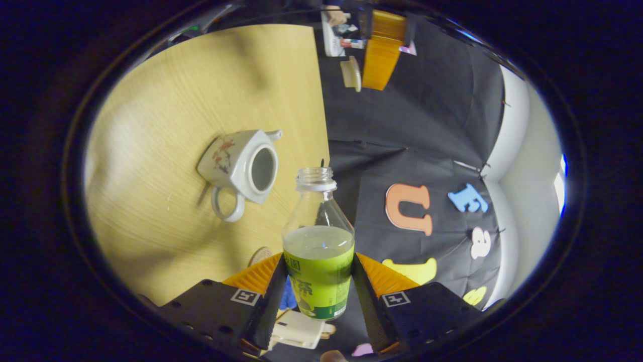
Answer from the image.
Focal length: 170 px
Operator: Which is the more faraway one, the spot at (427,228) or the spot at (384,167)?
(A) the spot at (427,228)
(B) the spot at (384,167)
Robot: (B) the spot at (384,167)
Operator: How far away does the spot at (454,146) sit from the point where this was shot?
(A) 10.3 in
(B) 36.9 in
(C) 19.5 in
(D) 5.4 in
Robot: (B) 36.9 in
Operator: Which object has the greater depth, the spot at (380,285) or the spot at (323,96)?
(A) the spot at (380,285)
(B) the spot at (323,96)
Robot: (B) the spot at (323,96)
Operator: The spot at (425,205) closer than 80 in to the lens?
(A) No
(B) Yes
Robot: (B) Yes
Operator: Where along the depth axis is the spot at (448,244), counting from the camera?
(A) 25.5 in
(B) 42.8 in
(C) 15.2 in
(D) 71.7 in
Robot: (A) 25.5 in
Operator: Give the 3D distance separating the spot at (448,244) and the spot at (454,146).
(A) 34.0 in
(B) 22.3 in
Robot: (A) 34.0 in
